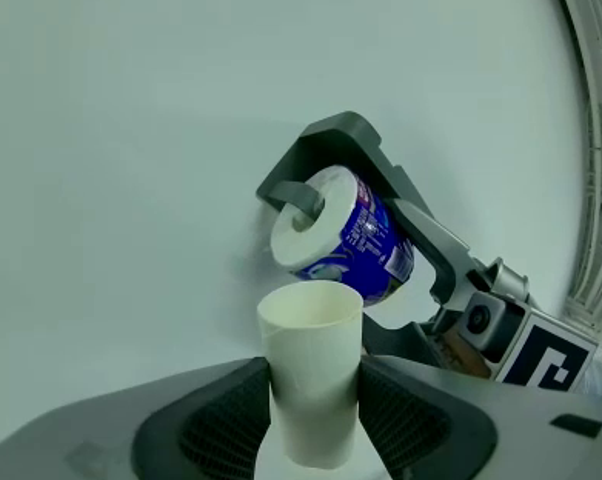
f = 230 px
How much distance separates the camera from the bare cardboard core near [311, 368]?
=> 7.9 cm
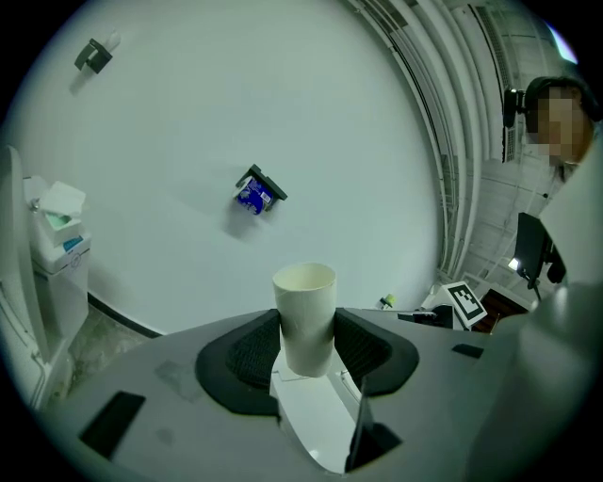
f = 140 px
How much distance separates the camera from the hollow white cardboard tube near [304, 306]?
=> 8.0 cm
